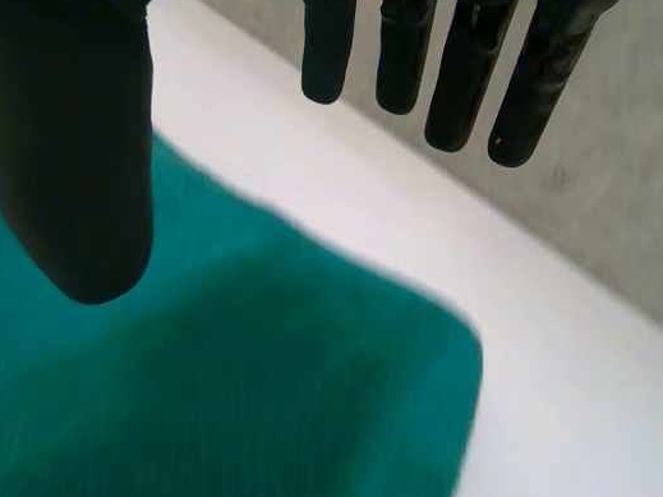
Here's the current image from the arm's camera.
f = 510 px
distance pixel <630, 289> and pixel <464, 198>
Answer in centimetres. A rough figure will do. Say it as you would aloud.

twenty-two centimetres

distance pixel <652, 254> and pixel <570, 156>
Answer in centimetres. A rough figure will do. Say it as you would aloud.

fourteen centimetres

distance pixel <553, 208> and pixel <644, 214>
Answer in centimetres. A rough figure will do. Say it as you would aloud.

nine centimetres

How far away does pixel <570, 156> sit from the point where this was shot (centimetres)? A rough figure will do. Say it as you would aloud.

fifty-nine centimetres

